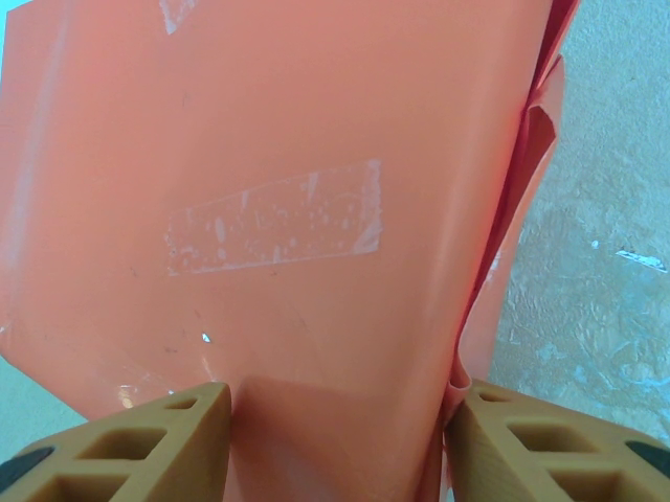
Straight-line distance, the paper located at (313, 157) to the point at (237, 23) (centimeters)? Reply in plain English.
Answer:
It comes to 4.7 cm.
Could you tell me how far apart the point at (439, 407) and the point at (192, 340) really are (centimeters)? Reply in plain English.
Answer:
About 6.1 cm, straight-line.
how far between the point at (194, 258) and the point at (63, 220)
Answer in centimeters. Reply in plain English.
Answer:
7.0 cm
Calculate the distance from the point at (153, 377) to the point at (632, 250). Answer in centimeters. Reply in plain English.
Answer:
I get 13.9 cm.
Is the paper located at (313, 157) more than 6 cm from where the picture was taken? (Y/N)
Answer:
Y.
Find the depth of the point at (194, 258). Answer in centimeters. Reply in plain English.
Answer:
Roughly 10.3 cm.
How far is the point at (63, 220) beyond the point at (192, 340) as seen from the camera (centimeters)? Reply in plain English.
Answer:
By about 3.9 cm.
